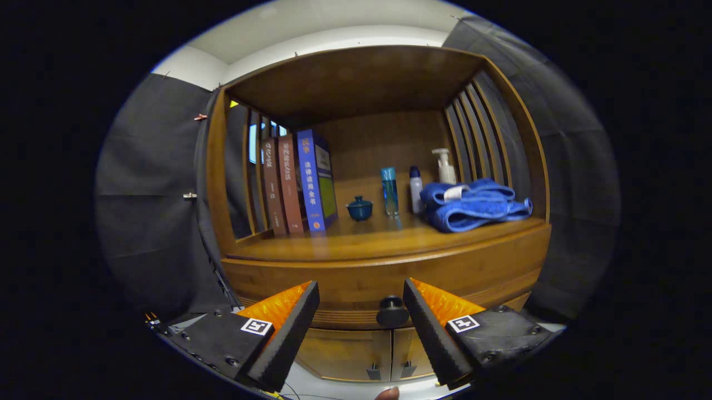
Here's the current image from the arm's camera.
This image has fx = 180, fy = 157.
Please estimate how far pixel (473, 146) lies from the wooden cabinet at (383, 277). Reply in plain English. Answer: The estimated distance from the wooden cabinet at (383, 277) to pixel (473, 146) is 42.3 cm.
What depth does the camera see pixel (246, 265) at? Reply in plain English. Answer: Seen from the camera, pixel (246, 265) lies at a depth of 21.5 cm.
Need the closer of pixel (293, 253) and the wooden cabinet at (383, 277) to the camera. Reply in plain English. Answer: Of the two, pixel (293, 253) and the wooden cabinet at (383, 277), the one nearest the camera is the wooden cabinet at (383, 277).
